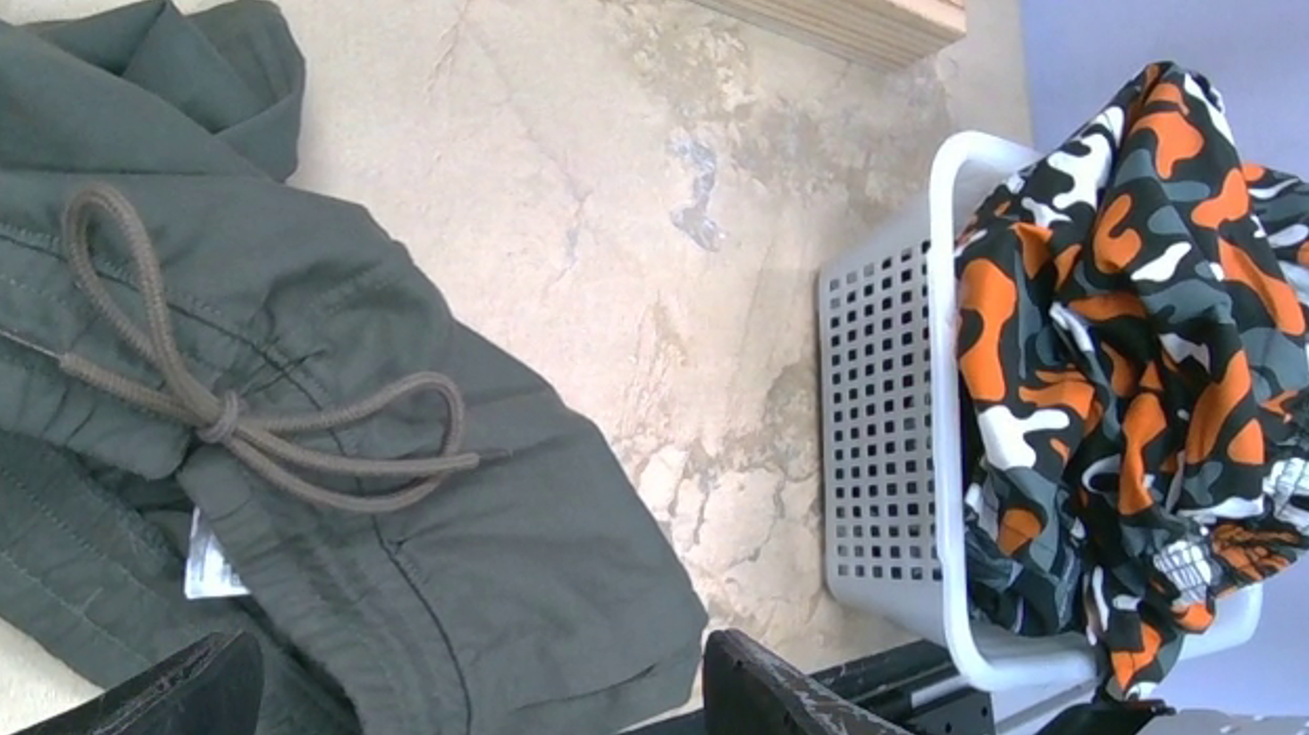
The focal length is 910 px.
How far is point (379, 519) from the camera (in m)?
0.30
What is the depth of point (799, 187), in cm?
51.4
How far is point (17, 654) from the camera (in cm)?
29.3
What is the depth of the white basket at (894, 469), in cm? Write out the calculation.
True span ≈ 23.0 cm
Edges: (912, 202), (968, 682)
Apparent span = √((968 − 912)² + (682 − 202)²) = 483 px
Distance from the camera = focal length × true span ÷ apparent span = 910 × 23.0 ÷ 483 = 43.3 cm
